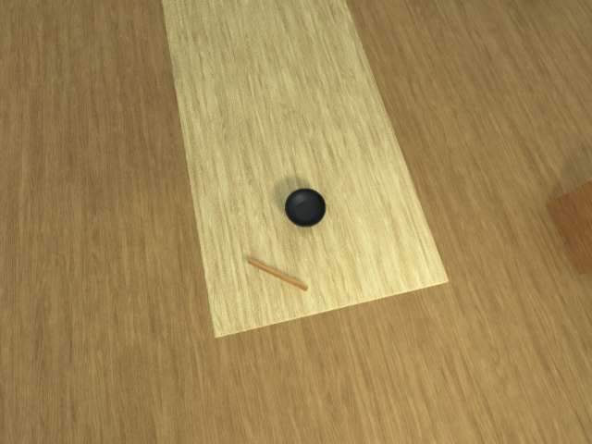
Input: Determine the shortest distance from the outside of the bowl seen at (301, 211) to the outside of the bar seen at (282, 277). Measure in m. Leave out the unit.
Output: 0.127
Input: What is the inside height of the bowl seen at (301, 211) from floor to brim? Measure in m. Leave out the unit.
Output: 0.030
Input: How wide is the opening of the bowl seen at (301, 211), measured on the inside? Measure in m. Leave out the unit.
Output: 0.102
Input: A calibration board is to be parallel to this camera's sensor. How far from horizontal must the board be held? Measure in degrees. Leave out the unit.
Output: 19
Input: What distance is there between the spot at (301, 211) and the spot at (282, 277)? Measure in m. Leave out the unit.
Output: 0.186
